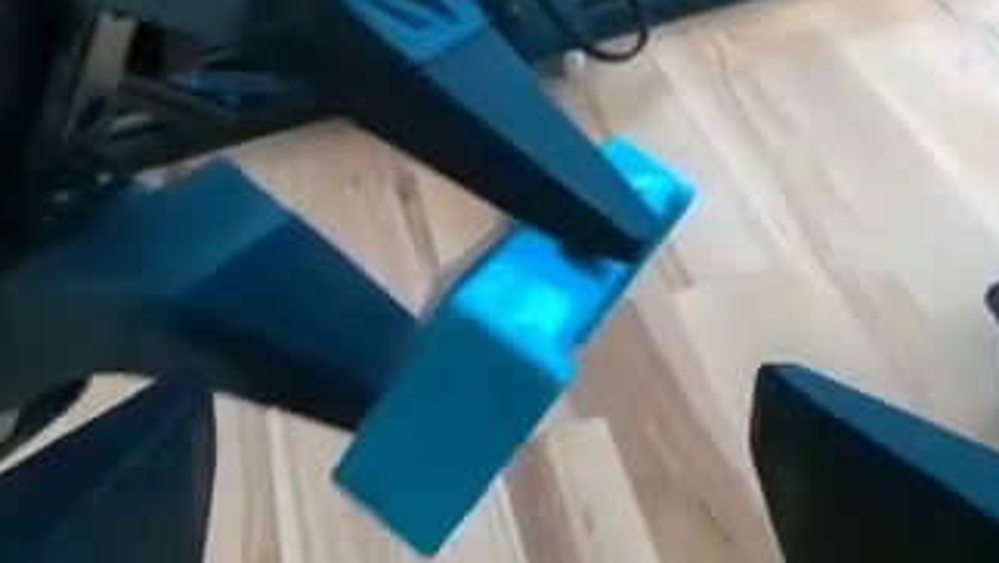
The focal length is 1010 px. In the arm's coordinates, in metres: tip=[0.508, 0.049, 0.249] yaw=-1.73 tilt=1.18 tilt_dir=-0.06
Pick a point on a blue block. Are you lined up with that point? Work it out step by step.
Blue block: at (505, 344)
Going straight down, the gripper lands at: (509, 409)
Gap right in the picture ≈ 0.001 m
Gap up in the picture ≈ 0.004 m
Picture right, in the arm's axes = (cos(yaw), sin(yaw)) = (cos(-1.73), sin(-1.73)) = (-0.159, -0.987)
Picture up, in the arm's axes = (-sin(yaw), cos(yaw)) = (0.987, -0.159)
Move = gap right × picture right + gap up × picture up = 0.001 × (-0.159, -0.987) + 0.004 × (0.987, -0.159) = (0.004, -0.002) m
New position = tip + move = (0.508, 0.049) + (0.004, -0.002) = (0.512, 0.047) m
Length of the move = √(0.004² + (-0.002)²) = 0.004 m
Lined up (within 0.02 m)? 0.004 < 0.02, so yes
